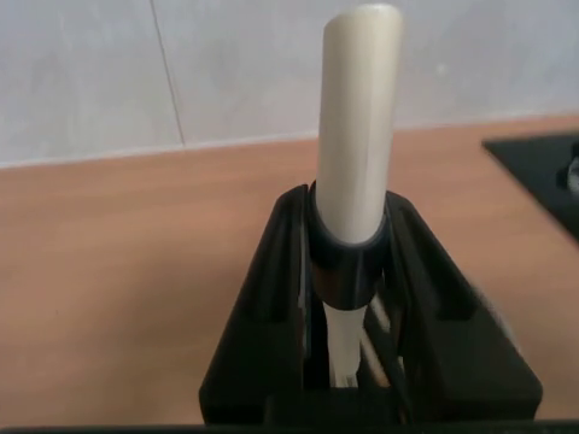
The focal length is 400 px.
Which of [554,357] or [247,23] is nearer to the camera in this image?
[554,357]

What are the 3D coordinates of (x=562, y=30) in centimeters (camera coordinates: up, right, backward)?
(35.0, 51.3, -68.5)

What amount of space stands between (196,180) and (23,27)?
294 mm

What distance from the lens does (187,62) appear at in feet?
1.968

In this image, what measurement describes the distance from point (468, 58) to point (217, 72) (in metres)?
0.449

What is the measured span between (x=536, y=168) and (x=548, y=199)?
9.2 centimetres

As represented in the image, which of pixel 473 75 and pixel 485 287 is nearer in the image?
pixel 485 287

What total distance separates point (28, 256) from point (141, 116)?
277mm

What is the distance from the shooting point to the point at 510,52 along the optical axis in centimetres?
69.4

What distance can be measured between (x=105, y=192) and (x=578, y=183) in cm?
75.3

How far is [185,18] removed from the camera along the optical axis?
0.558m

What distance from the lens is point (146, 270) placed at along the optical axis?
0.474m

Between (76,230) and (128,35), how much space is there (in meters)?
0.281

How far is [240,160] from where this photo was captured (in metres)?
0.644

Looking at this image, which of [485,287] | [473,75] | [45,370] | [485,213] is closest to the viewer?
[45,370]

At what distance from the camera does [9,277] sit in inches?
18.09

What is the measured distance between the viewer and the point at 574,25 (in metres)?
0.682

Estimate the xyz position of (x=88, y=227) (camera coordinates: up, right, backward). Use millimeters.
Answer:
(-13, -261, -522)

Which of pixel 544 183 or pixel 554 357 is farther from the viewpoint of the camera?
pixel 544 183

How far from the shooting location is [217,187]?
0.593m

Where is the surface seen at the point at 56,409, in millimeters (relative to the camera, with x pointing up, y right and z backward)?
(-172, -208, -355)

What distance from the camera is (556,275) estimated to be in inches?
19.21

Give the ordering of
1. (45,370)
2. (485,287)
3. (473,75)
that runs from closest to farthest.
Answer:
(45,370) → (485,287) → (473,75)
